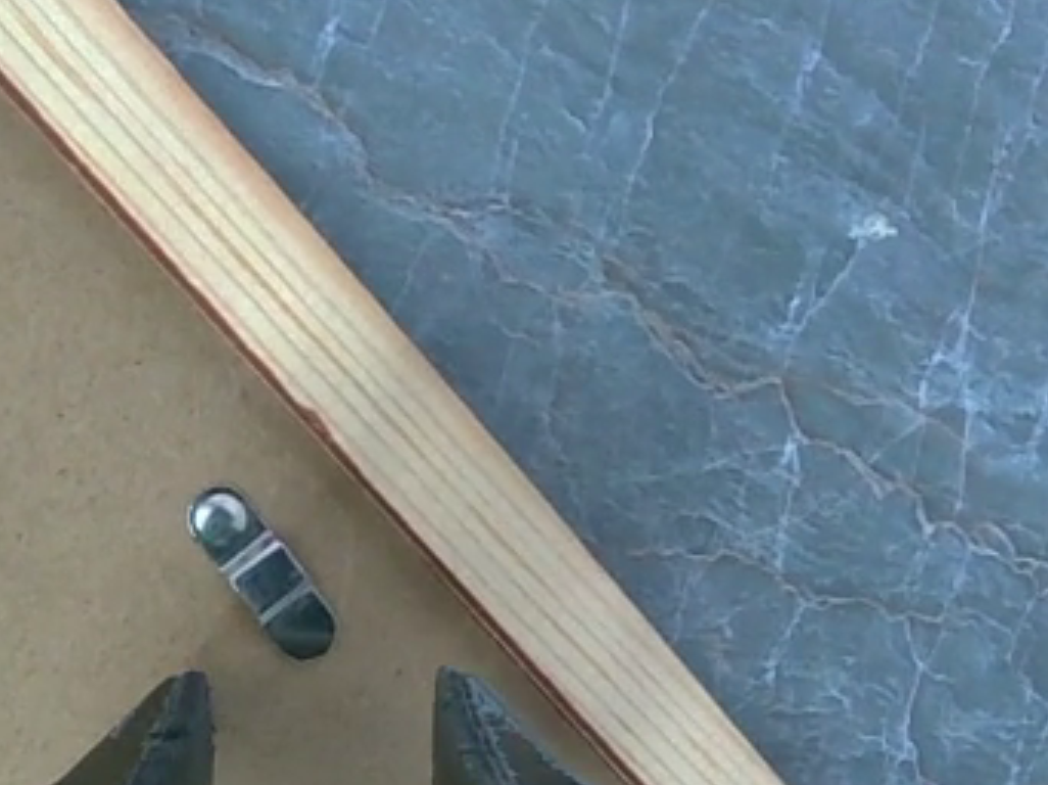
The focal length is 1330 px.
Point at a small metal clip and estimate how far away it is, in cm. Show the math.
Position in the image: (234, 535)
Endpoints: (205, 495), (323, 652)
Size in the image = sqrt((323 - 205)**2 + (652 - 495)**2) = 196 px
True size ~ 2.4 cm
Depth = focal length * true size / size in the image = 1330 * 2.4 / 196 = 16.3 cm
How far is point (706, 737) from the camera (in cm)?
17.2
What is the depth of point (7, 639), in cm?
15.0
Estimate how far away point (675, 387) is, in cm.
17.7
